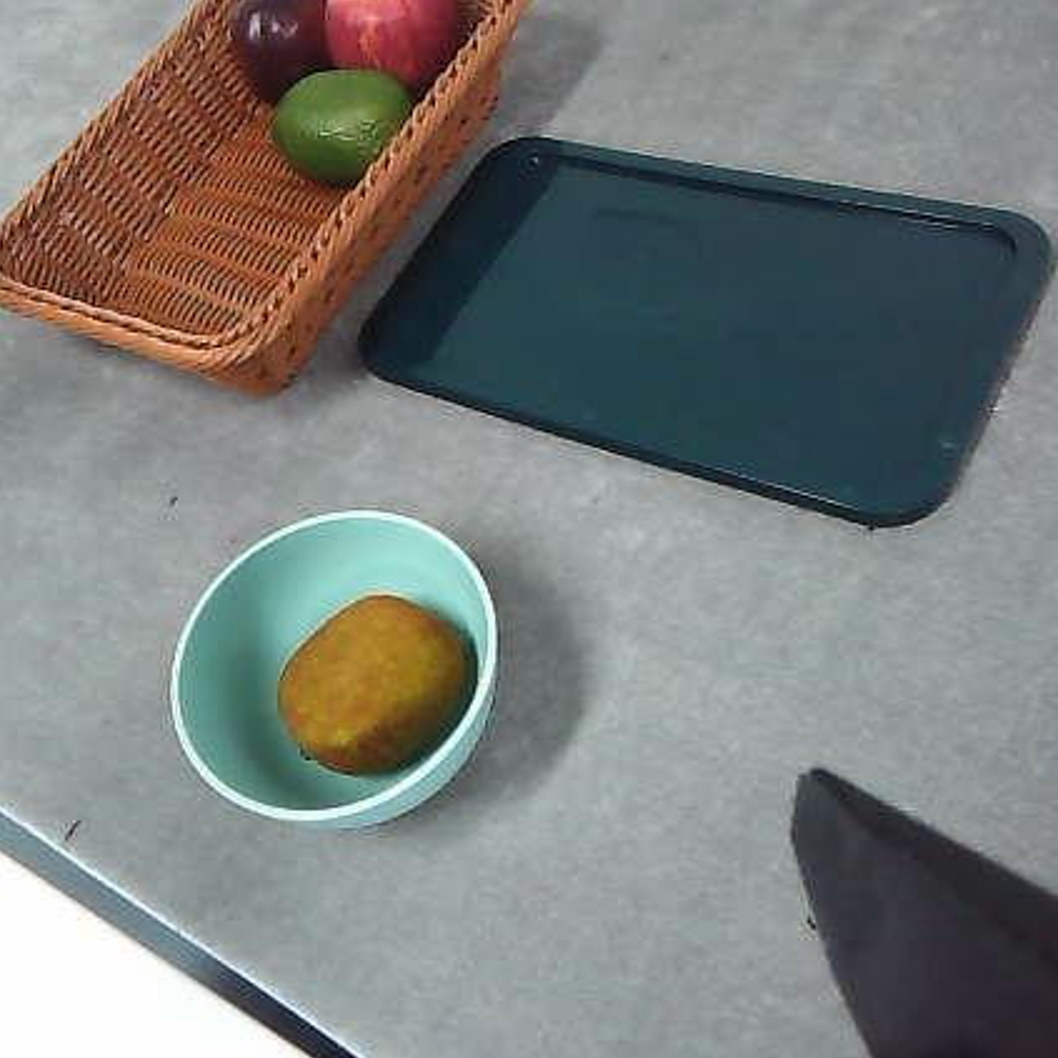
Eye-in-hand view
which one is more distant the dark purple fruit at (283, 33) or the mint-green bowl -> dark purple fruit
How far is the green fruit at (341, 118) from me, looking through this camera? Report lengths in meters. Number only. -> 0.56
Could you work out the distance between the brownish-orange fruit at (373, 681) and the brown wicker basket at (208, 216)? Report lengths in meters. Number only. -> 0.33
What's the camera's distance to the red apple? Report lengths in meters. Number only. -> 0.56
